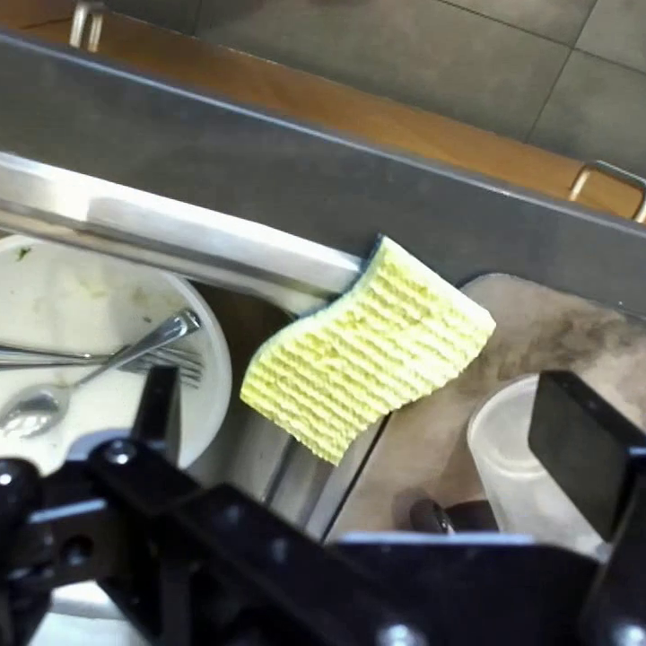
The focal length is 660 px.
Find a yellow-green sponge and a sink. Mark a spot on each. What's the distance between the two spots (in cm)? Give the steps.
Yellow-green sponge: pixel (372, 350), depth ≈ 31.3 cm
Sink: pixel (58, 185), depth ≈ 28.9 cm
Difference in the image plane ≈ 16.1 cm
Depth difference = 31.3 − 28.9 = 2.4 cm
Distance = √(difference in the image plane² + depth difference²) = √(16.1² + 2.4²) = 16.3 cm
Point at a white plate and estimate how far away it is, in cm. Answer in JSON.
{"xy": [49, 278], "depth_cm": 43.9}
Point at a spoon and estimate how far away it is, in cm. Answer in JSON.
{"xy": [33, 410], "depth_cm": 47.0}
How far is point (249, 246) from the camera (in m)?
0.31
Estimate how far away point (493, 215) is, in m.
0.31
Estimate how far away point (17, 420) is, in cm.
47.2
